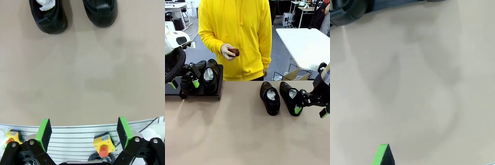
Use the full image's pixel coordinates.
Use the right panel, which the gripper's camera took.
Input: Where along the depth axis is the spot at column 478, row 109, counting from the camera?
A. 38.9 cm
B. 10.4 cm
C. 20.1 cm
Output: A
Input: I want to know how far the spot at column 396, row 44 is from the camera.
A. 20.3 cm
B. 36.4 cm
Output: B
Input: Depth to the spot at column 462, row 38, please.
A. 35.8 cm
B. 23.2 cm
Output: A
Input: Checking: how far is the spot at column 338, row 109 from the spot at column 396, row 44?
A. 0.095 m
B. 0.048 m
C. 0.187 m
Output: C
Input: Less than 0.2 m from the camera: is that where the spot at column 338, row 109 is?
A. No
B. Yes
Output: A
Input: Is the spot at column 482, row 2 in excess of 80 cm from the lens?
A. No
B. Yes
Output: A
